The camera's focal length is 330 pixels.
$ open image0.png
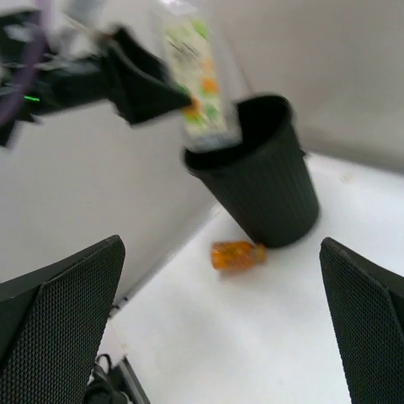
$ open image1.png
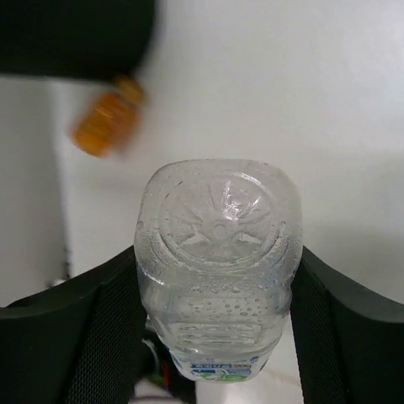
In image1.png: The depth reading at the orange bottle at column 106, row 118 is 18.0 inches.
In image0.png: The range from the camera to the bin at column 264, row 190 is 24.6 inches.
